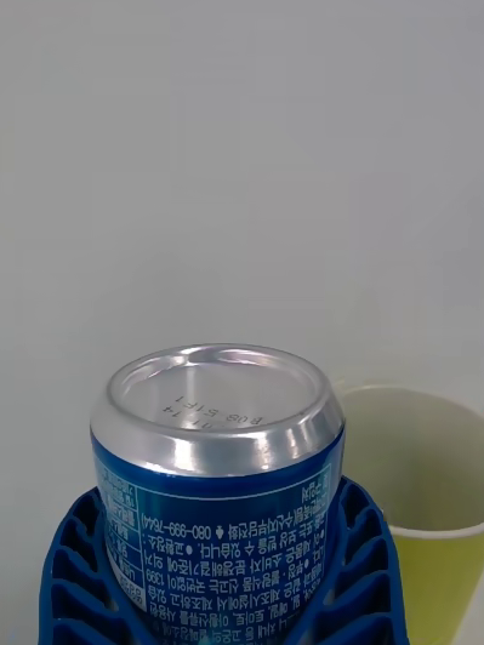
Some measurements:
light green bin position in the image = (447, 546)
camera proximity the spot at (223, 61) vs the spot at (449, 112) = spot at (223, 61)
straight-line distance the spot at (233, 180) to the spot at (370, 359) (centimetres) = 28.5
